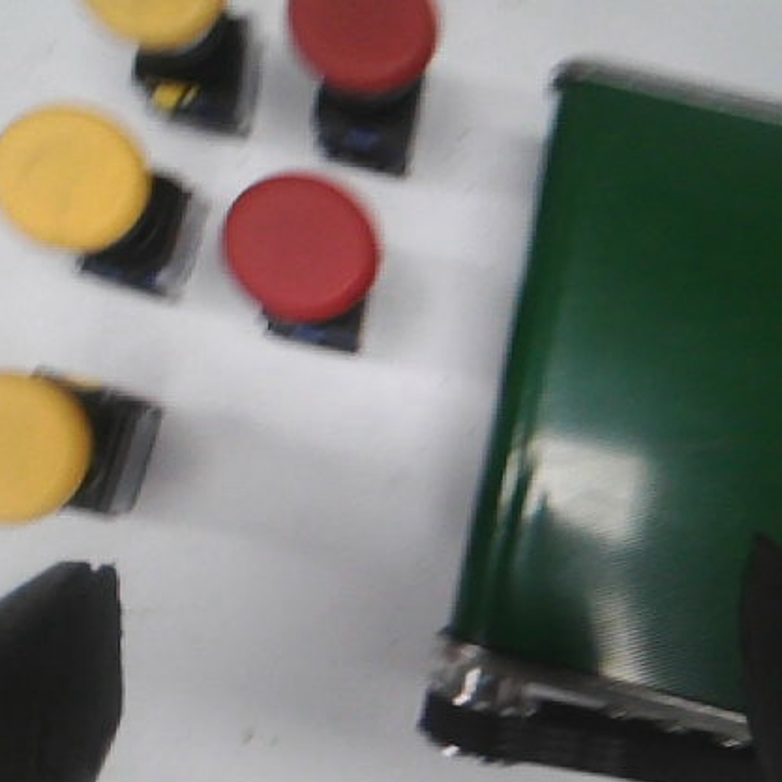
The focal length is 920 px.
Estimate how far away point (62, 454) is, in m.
0.22
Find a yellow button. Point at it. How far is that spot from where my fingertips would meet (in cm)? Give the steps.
Where the fingertips would meet: pixel (429, 675), depth ≈ 11.6 cm
Yellow button: pixel (8, 436), depth ≈ 21.6 cm
Forward = object depth - fingertip depth = 21.6 - 11.6 = 10.0 cm
Right of the fingertips ≈ -9.8 cm
Down from the fingertips ≈ -2.7 cm
Straight-line distance = sqrt(forward^2 + right^2 + down^2) = sqrt(10.0^2 + (-9.8)^2 + (-2.7)^2) = 14.3 cm
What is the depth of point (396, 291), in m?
0.29
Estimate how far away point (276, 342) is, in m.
0.29
